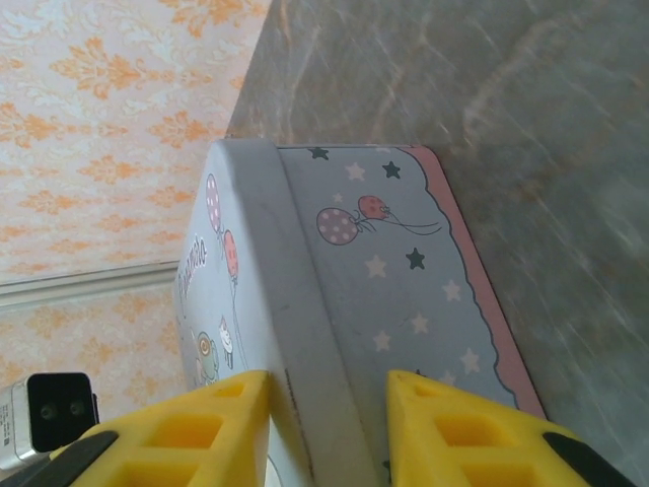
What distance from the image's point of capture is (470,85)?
0.123 metres

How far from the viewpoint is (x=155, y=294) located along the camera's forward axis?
72.7cm

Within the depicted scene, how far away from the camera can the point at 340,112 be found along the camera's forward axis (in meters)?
0.191

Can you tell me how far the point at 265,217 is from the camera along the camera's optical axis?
0.098 meters

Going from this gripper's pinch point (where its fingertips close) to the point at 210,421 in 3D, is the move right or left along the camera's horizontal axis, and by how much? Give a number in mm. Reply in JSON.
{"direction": "left", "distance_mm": 22}

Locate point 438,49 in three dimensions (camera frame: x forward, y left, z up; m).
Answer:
(0.132, -0.037, 0.064)

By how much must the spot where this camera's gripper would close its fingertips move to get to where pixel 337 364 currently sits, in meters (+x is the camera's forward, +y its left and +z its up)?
(-0.005, -0.002, 0.007)

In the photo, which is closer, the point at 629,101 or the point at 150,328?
the point at 629,101

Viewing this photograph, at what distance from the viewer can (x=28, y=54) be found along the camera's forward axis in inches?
9.99

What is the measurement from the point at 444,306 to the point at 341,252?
0.113 feet

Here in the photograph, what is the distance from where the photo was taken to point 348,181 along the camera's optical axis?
116 mm

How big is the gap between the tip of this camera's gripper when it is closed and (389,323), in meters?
0.022

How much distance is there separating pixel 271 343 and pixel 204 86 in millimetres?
291

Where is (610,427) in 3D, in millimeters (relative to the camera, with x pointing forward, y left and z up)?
(99, -71, -47)

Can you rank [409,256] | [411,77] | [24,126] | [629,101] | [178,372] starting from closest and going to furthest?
[629,101] → [409,256] → [411,77] → [24,126] → [178,372]

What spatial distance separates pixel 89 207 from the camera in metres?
0.464

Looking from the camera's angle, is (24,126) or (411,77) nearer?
(411,77)

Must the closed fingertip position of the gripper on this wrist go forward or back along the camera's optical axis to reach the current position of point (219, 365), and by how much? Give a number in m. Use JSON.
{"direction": "forward", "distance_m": 0.042}

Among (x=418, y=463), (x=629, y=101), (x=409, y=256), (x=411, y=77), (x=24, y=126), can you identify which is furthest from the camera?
(x=24, y=126)

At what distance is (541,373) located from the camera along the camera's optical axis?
0.114 meters

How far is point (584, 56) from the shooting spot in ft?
0.307

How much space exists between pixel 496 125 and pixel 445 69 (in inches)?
1.13

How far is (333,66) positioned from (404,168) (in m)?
0.090

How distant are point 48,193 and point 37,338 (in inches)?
13.76

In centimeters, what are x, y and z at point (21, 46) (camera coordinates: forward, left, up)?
(24.7, 19.3, 12.2)

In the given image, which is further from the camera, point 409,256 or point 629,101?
point 409,256

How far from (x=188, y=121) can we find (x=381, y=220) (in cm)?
30.1
